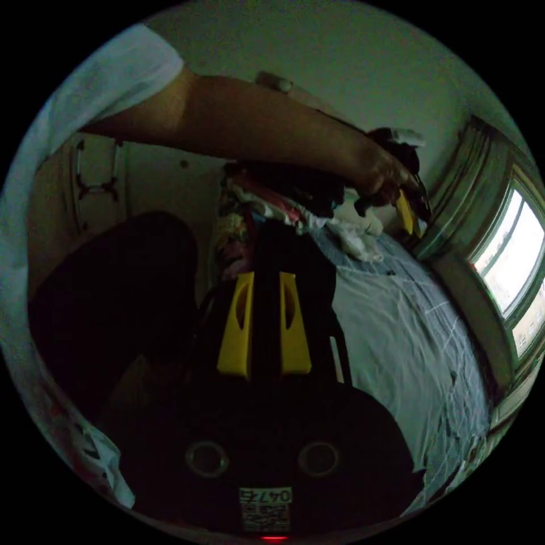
- depth reading for pixel 225,189: 51.2 cm.
- 3D dist pixel 390,272 to pixel 374,268: 19.3 cm.
- shallower of pixel 390,272 and pixel 328,206: Pixel 328,206.
- pixel 237,252 depth from viewpoint: 35.9 cm.
- pixel 374,268 depth (from camera): 63.6 cm.
